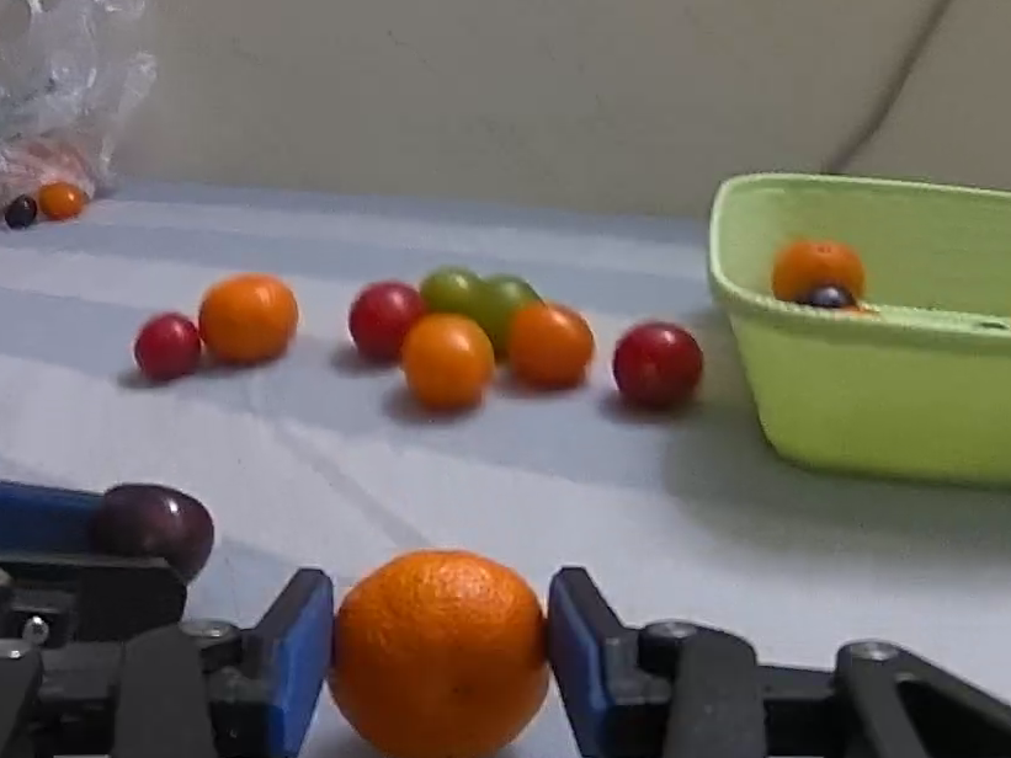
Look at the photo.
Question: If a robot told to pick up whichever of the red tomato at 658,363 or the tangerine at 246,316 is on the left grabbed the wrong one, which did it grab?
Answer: The red tomato

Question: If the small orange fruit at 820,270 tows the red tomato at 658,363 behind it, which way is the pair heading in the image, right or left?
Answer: Right

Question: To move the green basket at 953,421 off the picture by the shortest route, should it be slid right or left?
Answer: Right

